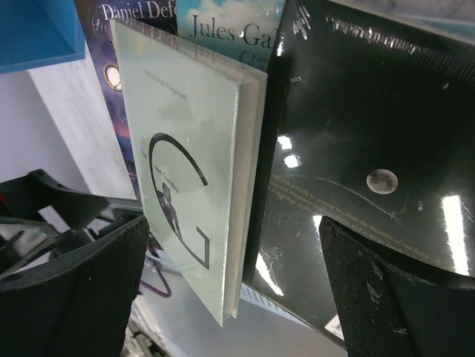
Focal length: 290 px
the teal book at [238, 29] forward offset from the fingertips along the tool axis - 0.082 m
